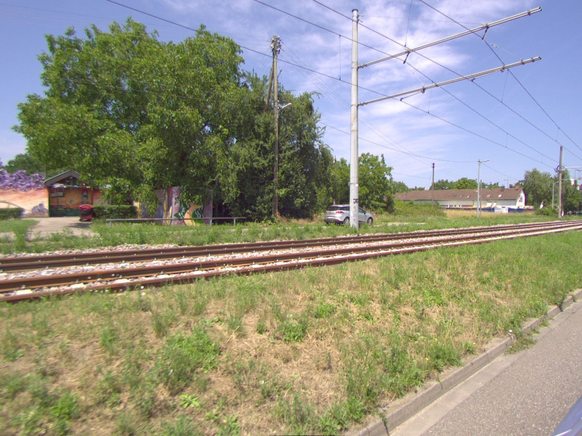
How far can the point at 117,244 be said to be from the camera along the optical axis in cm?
995

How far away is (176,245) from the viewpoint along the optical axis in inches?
419

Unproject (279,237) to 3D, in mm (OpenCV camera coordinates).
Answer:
(-423, 700, 13442)

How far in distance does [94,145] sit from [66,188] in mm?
22631

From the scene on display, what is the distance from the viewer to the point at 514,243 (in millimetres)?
9654

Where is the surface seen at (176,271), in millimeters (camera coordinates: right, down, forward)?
(-2060, 941, 6644)

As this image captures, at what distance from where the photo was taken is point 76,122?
70.5ft

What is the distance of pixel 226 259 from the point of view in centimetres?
823

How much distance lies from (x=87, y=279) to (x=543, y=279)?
26.3 ft

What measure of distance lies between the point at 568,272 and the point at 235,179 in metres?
17.4

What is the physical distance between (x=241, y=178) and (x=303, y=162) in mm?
4675

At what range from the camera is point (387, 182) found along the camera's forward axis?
4749 centimetres

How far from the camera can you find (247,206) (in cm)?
2405

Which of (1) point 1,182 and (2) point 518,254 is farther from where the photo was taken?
(1) point 1,182

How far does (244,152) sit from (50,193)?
95.8 ft

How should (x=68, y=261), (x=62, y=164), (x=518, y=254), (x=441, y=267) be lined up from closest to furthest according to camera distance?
(x=441, y=267) → (x=68, y=261) → (x=518, y=254) → (x=62, y=164)

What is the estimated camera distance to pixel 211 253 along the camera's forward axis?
894 centimetres

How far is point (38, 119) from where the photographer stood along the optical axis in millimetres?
22235

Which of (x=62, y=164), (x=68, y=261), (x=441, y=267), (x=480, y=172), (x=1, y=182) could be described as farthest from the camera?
(x=480, y=172)

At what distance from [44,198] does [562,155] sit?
66.9 m

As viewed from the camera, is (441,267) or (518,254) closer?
(441,267)

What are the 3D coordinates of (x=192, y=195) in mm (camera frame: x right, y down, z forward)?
(-6011, -1328, 22458)

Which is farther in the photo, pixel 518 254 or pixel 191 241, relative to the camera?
pixel 191 241
